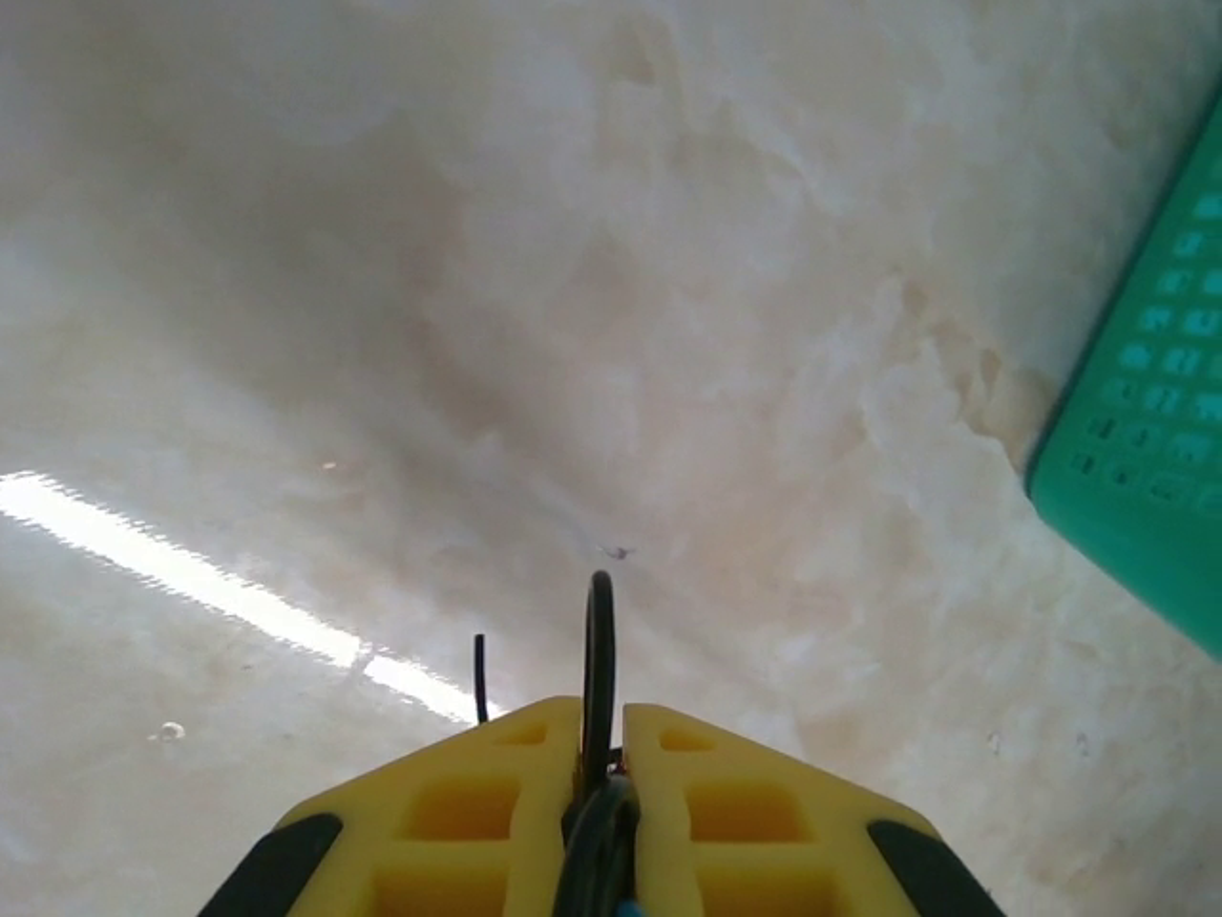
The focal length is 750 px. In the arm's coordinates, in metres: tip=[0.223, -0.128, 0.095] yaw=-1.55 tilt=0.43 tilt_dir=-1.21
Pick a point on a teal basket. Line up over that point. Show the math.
Teal basket: at (1127, 467)
Spot straight below the gripper: (454, 510)
Offset right in the picture ≈ 0.169 m
Offset up in the picture ≈ 0.001 m
Picture right, in the arm's axes = (cos(yaw), sin(yaw)) = (cos(-1.55), sin(-1.55)) = (0.021, -1.000)
Picture up, in the arm's axes = (-sin(yaw), cos(yaw)) = (1.000, 0.021)
Move = offset right × picture right + offset up × picture up = 0.169 × (0.021, -1.000) + 0.001 × (1.000, 0.021) = (0.005, -0.169) m
New position = tip + move = (0.223, -0.128) + (0.005, -0.169) = (0.228, -0.297) m
Length of the move = √(0.005² + (-0.169)²) = 0.169 m
Already lined up (within 0.02 m)? 0.169 ≥ 0.02, so no
